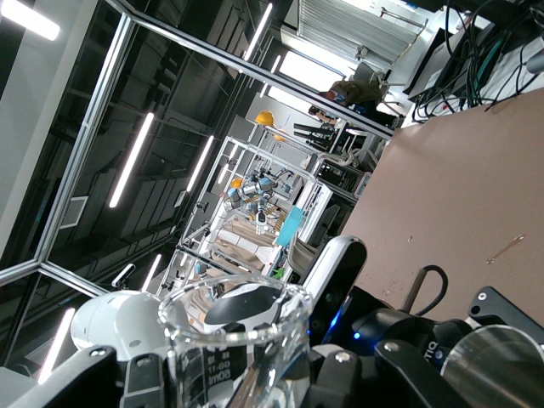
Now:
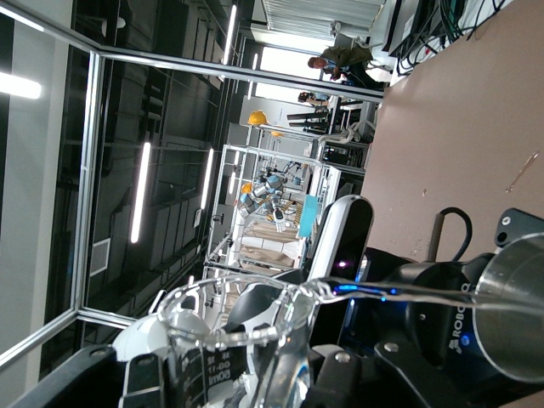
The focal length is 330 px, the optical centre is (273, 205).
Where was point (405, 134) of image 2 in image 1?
[404, 178]
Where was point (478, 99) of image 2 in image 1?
[482, 169]
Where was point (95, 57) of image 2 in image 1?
[126, 19]
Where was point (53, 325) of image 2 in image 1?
[11, 272]
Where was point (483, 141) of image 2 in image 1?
[477, 209]
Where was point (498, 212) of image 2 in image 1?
[475, 281]
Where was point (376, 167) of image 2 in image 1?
[368, 201]
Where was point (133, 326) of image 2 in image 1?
[103, 298]
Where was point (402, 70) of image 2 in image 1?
[417, 117]
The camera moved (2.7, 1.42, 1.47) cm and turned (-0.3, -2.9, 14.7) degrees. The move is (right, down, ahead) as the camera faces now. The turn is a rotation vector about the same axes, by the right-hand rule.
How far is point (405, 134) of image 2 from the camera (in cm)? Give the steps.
In image 1: (404, 178)
Lens distortion: small
Corrected for the turn = (404, 178) rotated by (0.3, 2.9, -14.7) degrees = (412, 140)
Disparity in x = 412 - 405 = 7 px, too small to triangulate
Depth ≈ 89.3 cm
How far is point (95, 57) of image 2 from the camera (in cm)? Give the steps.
In image 1: (126, 19)
Lens distortion: small
Corrected for the turn = (126, 19) rotated by (0.3, 2.9, -14.7) degrees = (104, 62)
Disparity in x = 104 - 95 = 9 px, too small to triangulate
Depth ≈ 129.2 cm
